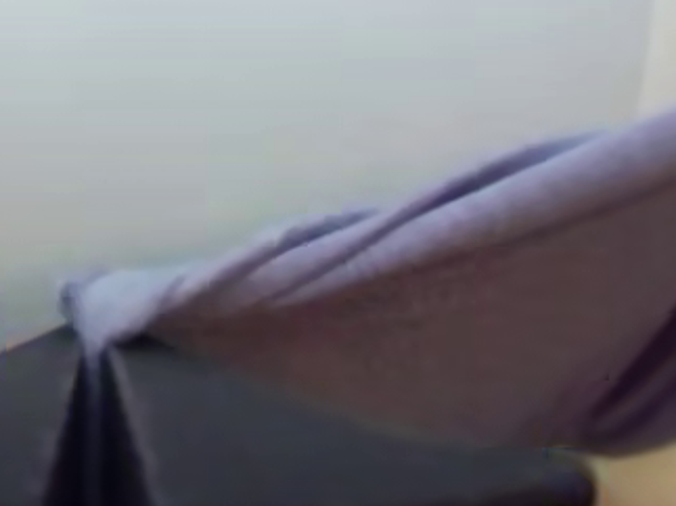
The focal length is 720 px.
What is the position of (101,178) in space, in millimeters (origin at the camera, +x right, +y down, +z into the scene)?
(-271, -85, 796)

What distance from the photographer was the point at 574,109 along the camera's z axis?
3.817 feet

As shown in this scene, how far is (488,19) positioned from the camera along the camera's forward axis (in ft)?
3.255

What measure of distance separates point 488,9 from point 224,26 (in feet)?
1.341

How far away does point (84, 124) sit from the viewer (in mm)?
759

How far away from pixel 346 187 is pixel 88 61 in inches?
15.40

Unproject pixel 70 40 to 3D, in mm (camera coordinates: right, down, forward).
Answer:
(-282, -229, 712)

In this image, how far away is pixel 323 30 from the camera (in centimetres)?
86.4

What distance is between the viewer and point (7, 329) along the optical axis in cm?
81.2

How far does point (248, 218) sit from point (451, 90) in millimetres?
344

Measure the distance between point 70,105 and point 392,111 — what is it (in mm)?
433

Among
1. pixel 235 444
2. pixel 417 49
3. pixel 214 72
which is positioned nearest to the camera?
pixel 235 444

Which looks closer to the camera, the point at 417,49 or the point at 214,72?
the point at 214,72

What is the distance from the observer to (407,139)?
39.33 inches

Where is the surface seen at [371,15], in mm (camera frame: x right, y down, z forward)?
(53, -295, 890)

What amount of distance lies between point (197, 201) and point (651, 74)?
90.1cm

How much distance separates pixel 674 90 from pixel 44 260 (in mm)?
1158

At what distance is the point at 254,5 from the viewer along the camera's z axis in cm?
80.4

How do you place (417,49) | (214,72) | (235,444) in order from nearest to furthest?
1. (235,444)
2. (214,72)
3. (417,49)

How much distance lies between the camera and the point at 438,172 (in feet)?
3.461

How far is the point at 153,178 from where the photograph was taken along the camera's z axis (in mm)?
829
